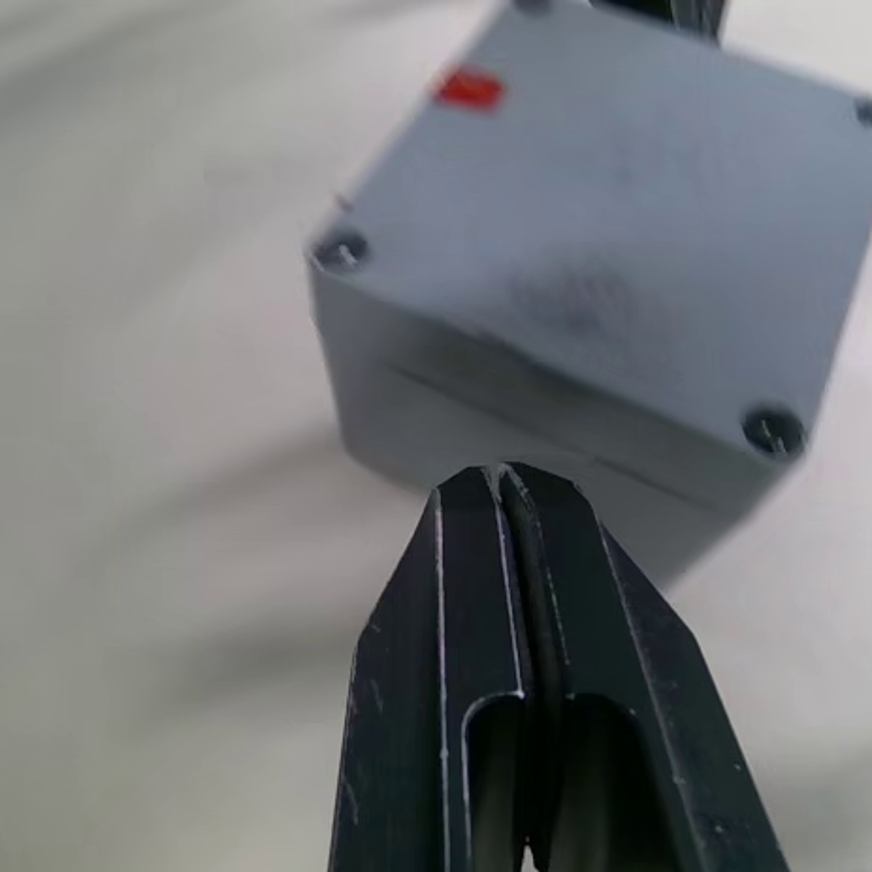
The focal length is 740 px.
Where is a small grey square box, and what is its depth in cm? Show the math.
Pixel: (588, 274)
Edge pixels: (358, 190), (830, 363)
Size in pixels = sqrt((830 - 358)^2 + (363 - 190)^2) = 503 px
Physical size: about 6.7 cm
Depth = focal length * physical size / size in pixels = 740 * 6.7 / 503 = 9.9 cm
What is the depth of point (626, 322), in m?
0.09
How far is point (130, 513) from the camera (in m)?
0.14
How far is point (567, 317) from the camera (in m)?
0.09
